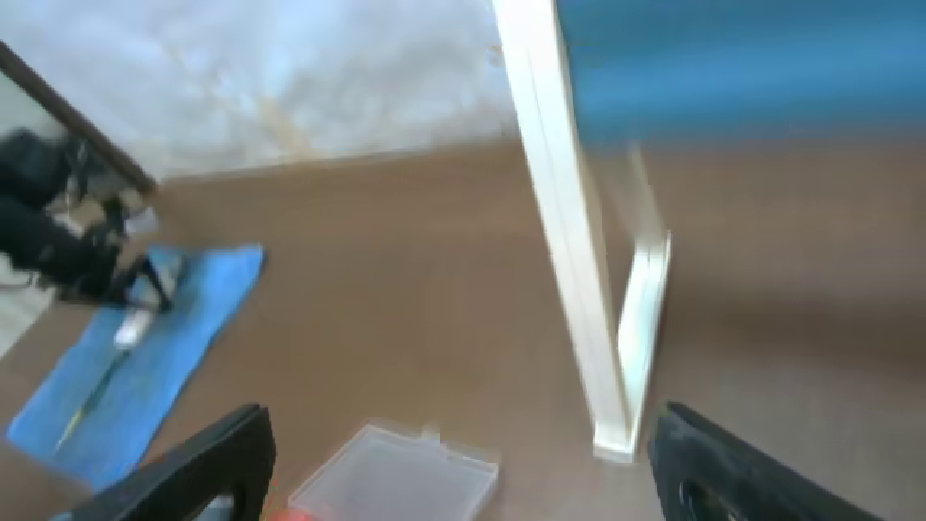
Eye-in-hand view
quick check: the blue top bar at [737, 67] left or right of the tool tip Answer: Should be right.
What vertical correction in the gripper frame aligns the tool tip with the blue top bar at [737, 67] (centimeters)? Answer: Go 6 centimeters up.
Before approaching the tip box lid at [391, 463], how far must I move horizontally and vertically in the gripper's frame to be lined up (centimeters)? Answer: The gripper should go 6 centimeters to the left and 24 centimeters down.
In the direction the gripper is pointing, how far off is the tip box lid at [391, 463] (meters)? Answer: Still 0.17 meters.
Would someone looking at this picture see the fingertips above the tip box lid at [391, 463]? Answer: Yes.
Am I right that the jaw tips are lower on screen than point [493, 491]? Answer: No.
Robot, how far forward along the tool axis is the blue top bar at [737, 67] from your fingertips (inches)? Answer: 3 inches ahead.
